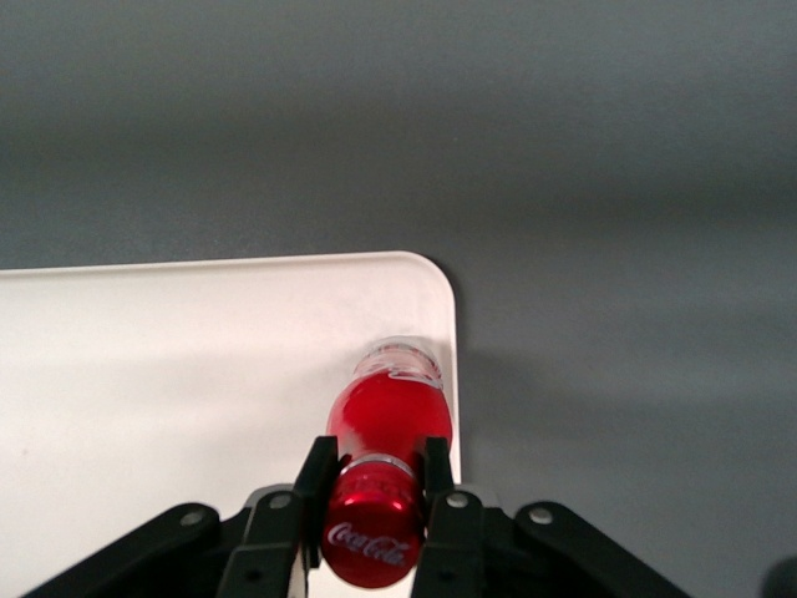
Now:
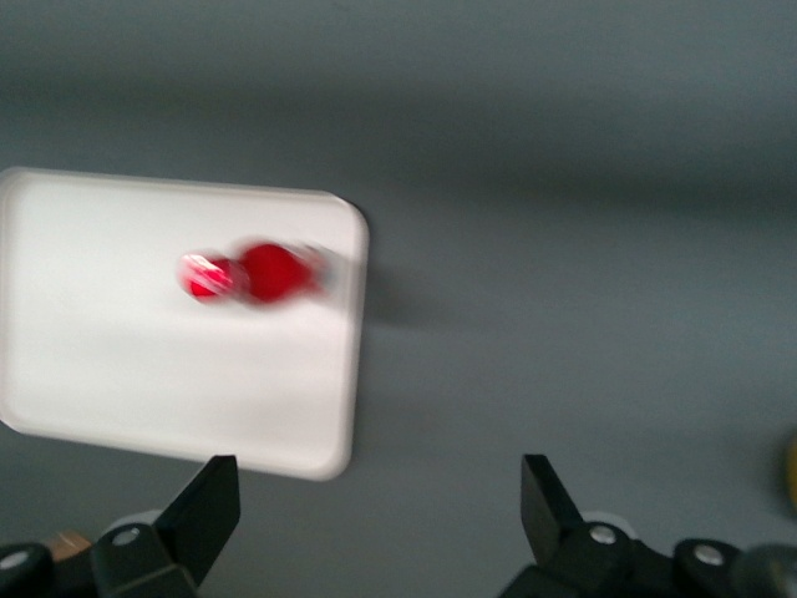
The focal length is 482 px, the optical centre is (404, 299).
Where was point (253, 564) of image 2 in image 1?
out of view
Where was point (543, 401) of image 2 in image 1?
out of view
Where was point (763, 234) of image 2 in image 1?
out of view
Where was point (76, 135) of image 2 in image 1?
[51, 221]
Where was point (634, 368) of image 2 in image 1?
out of view
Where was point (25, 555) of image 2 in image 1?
on the gripper
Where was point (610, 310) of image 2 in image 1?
out of view
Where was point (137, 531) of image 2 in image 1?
on the gripper
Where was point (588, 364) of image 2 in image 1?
out of view
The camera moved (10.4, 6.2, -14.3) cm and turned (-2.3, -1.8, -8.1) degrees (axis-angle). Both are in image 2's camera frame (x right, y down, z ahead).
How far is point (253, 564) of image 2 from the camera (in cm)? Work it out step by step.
Match in image 1: out of view, so can't triangulate
Depth by eye ≈ 44.5 cm
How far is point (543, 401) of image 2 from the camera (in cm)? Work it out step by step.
Match in image 1: out of view, so can't triangulate
Depth by eye ≈ 40.8 cm
